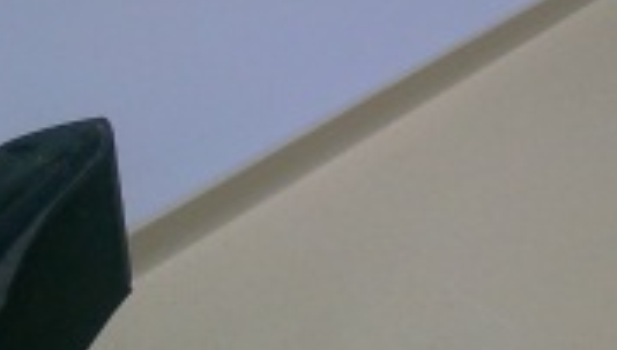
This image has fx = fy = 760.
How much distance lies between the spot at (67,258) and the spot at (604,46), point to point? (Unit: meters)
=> 0.303m
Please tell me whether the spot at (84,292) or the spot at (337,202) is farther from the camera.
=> The spot at (337,202)
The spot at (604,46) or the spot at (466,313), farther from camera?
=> The spot at (604,46)
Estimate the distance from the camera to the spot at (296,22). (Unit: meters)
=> 0.364m
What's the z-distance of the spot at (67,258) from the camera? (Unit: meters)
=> 0.077m
